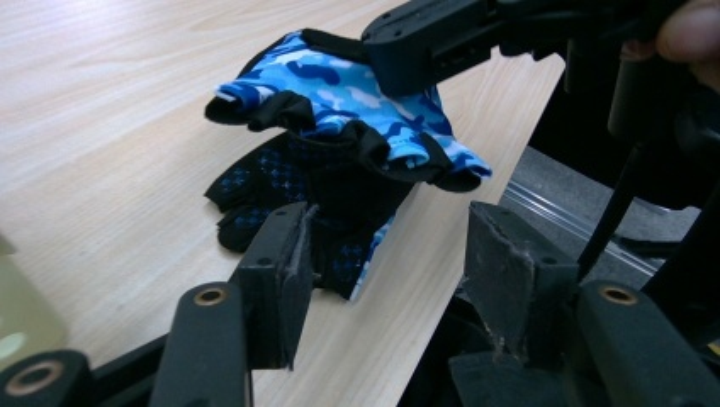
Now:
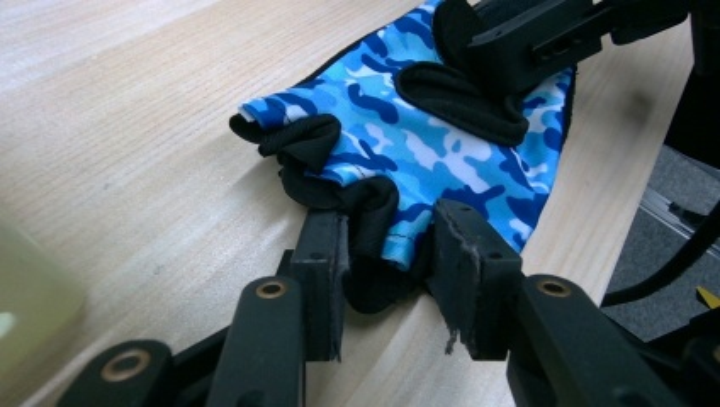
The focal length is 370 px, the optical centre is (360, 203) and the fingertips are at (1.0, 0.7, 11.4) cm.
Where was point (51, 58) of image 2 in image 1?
[41, 165]
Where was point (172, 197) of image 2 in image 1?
[130, 256]
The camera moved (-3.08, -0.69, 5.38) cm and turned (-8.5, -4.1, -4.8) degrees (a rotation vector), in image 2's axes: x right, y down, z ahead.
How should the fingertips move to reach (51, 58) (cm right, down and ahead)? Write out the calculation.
In image 1: (41, 165)
Lens distortion: small, but the parallax is too slight for a reliable depth
Depth ≈ 12.6 cm
Right of the camera = (x - centre x) · depth / focal length = (51 - 360) · 12.6 / 370 = -10.5 cm
Down from the camera = (y - centre y) · depth / focal length = (58 - 203) · 12.6 / 370 = -4.9 cm
From the fingertips = (right, down, depth) - fingertips = (-10.5, -4.9, 12.6) - (1.0, 0.7, 11.4) = (-11.5, -5.6, 1.2) cm
Between the fingers? no
